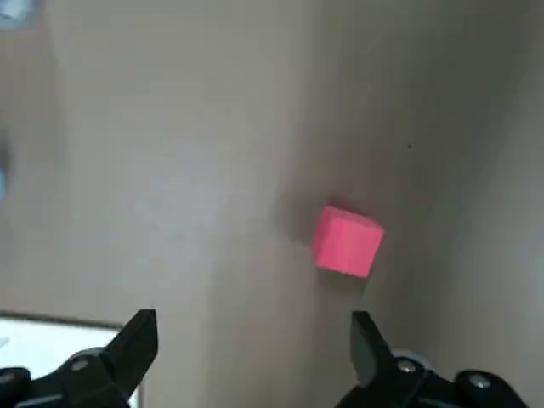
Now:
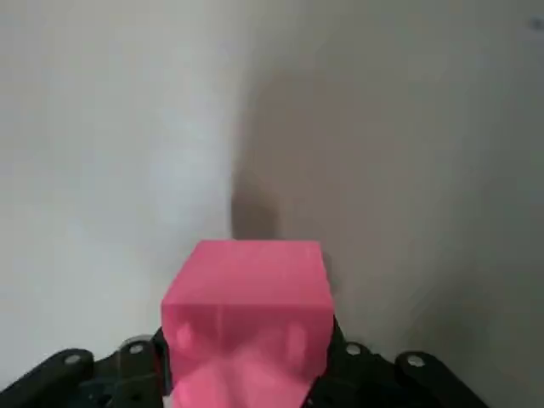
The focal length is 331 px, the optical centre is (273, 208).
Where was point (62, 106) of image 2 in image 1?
[203, 161]
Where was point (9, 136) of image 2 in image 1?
[170, 173]
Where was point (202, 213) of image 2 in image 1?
[264, 215]
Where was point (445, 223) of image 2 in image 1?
[376, 222]
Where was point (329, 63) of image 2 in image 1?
[328, 152]
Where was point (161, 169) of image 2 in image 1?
[247, 193]
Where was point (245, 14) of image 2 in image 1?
[295, 130]
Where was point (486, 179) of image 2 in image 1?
[391, 203]
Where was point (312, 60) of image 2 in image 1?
[321, 150]
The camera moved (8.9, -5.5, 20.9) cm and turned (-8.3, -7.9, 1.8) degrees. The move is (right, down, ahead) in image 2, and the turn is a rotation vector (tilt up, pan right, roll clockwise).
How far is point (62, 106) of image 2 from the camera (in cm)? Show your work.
In image 1: (203, 161)
Lens distortion: small
With the camera's turn undone = (203, 161) rotated by (8.3, 7.9, -1.8) degrees = (246, 114)
Shift in x = 246 - 62 = 184 px
Pixels from centre = 246 - 273 = -27 px
Depth = (focal length · move right - pixels from centre · move ahead) / shift = (331 · 8.9 - (-27) · 20.9) / 184 = (2945.9 - (-564.3)) / 184 = 3510.2 / 184 = 19.1 cm
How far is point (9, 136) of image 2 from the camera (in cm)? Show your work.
In image 1: (170, 173)
Lens distortion: small
With the camera's turn undone = (170, 173) rotated by (8.3, 7.9, -1.8) degrees = (215, 128)
Shift in x = 215 - 9 = 206 px
Pixels from centre = 215 - 273 = -58 px
Depth = (focal length · move right - pixels from centre · move ahead) / shift = (331 · 8.9 - (-58) · 20.9) / 206 = (2945.9 - (-1212.2)) / 206 = 4158.1 / 206 = 20.2 cm
